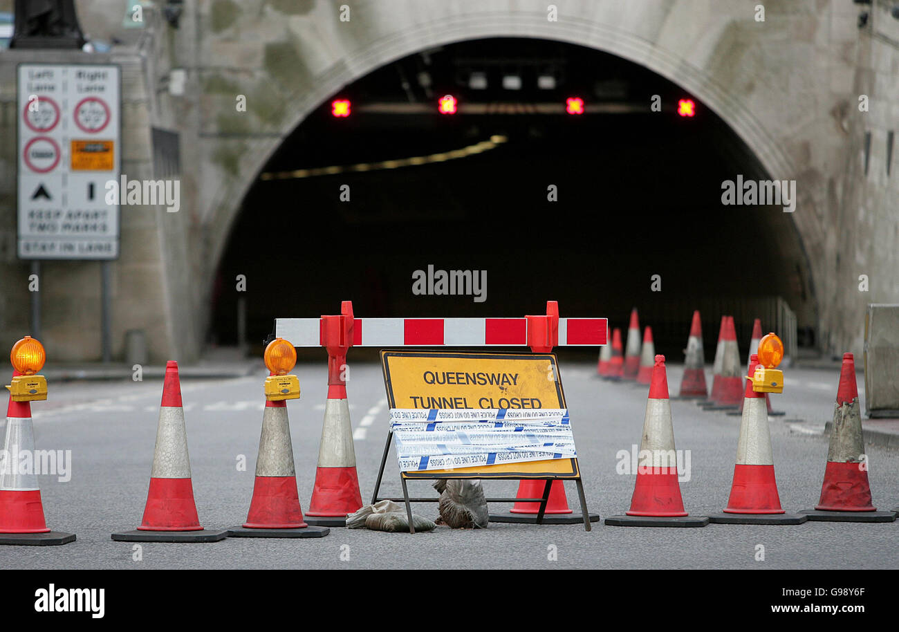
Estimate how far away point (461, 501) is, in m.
17.141
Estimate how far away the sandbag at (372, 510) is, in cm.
1687.5
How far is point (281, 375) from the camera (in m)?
15.867
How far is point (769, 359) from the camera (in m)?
17.406
